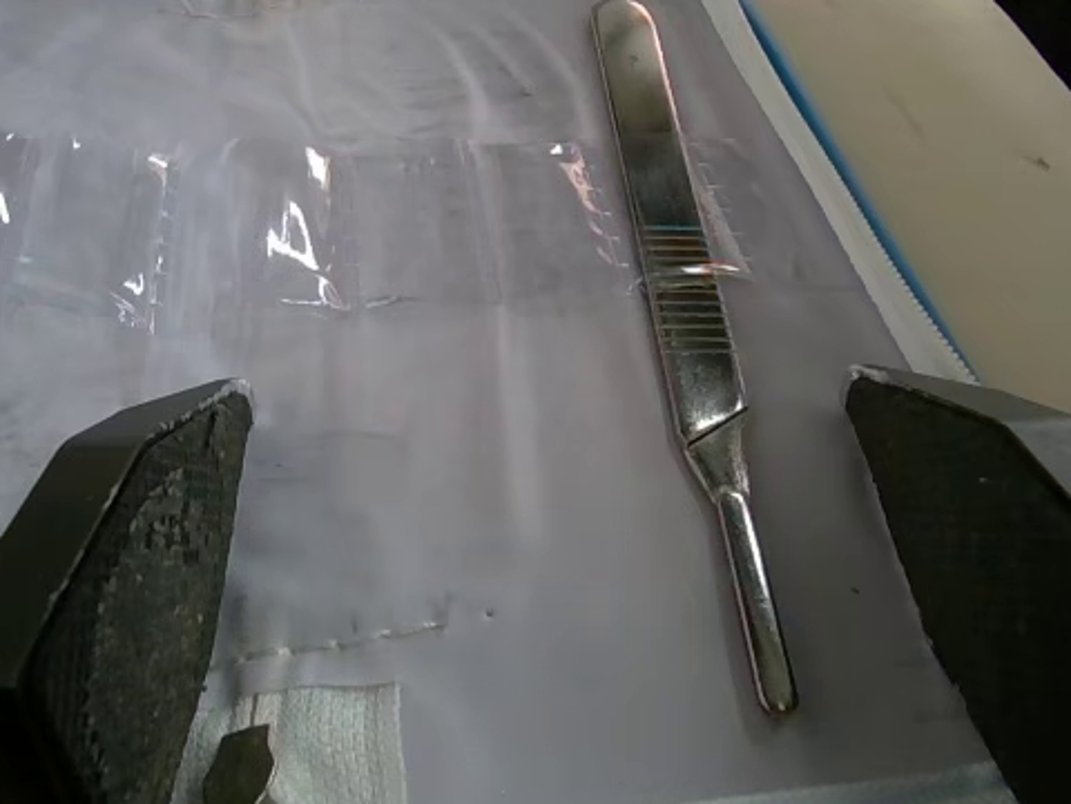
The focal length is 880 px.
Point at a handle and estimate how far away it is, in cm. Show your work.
Pixel: (775, 691)
Endpoints: (726, 489), (782, 712)
Span in pixels = √((782 - 726)² + (712 - 489)²) = 230 px
Actual span ≈ 2.2 cm
Distance from the camera = focal length × actual span / span in pixels = 880 × 2.2 / 230 = 8.4 cm
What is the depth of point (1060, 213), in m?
0.13
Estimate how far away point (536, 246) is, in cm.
11.4
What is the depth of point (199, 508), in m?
0.08
